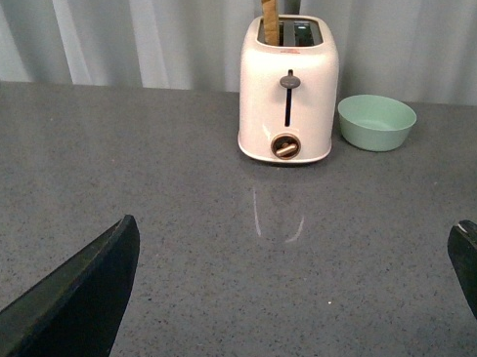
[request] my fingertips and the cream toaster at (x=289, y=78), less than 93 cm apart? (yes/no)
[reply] yes
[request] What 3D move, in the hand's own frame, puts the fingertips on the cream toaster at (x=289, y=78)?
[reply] right: 3.2 cm, then down: 8.8 cm, then forward: 36.3 cm
